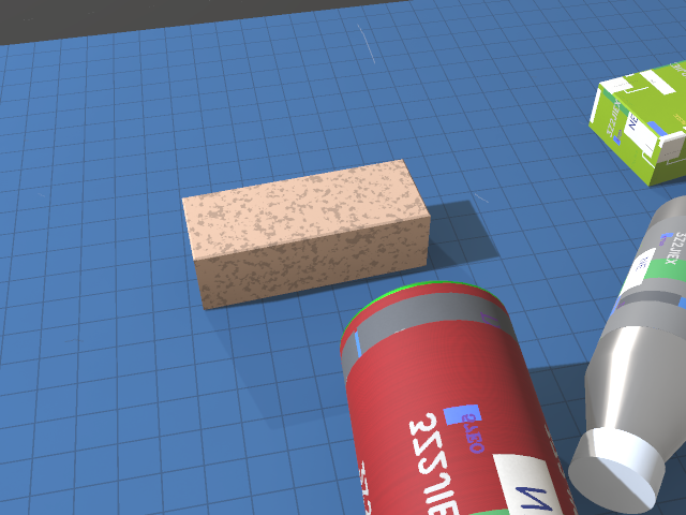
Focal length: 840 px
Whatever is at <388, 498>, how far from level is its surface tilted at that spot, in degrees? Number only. 55
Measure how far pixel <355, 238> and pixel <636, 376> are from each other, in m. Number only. 0.131
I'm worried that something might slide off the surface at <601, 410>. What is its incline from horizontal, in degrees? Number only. 54
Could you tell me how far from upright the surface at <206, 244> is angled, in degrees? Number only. 90
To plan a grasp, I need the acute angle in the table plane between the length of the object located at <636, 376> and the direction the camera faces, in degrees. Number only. 30
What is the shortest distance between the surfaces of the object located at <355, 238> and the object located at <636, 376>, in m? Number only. 0.085
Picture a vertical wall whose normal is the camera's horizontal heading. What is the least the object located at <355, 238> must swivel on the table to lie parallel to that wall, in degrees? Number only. 15
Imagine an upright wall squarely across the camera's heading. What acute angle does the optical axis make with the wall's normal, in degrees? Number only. 46
